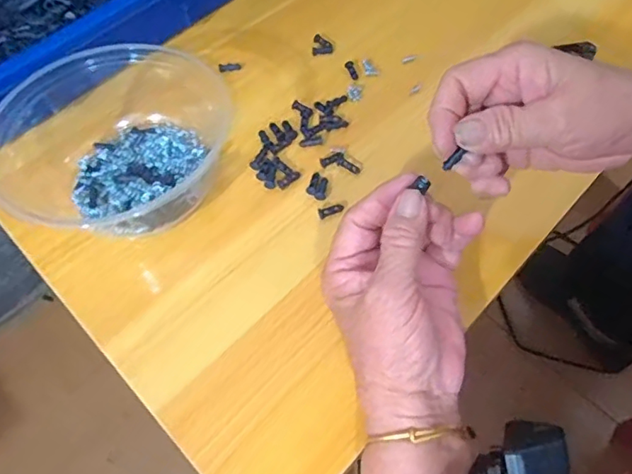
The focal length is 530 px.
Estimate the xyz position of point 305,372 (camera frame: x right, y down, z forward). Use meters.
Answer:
(-0.004, 0.074, 0.308)

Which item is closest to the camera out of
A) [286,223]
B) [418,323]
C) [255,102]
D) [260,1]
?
[418,323]

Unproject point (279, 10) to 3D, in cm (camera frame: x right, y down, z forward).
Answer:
(-3.0, -19.5, 45.3)

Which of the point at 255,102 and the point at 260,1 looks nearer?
the point at 255,102

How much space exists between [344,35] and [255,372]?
0.907 feet

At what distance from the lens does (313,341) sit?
31.4 centimetres

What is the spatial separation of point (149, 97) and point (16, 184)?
0.346ft

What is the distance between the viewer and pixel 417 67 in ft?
1.35

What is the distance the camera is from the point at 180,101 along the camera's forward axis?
407mm

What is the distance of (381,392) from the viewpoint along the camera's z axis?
0.26 metres

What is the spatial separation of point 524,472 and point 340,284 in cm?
12.3

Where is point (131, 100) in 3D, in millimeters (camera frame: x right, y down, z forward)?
(-134, -103, 414)

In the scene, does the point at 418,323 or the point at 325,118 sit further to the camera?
the point at 325,118

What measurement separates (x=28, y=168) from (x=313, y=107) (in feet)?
0.67

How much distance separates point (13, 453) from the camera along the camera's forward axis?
2.747ft

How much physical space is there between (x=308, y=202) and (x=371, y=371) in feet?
0.46

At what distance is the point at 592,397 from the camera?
0.76 m

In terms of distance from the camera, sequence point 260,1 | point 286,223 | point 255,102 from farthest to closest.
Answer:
point 260,1 → point 255,102 → point 286,223

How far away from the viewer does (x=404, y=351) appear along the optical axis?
0.821 feet

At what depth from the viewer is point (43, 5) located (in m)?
0.45

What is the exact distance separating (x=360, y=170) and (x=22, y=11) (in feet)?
0.99

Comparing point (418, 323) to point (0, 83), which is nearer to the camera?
point (418, 323)

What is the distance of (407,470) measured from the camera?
0.815 ft
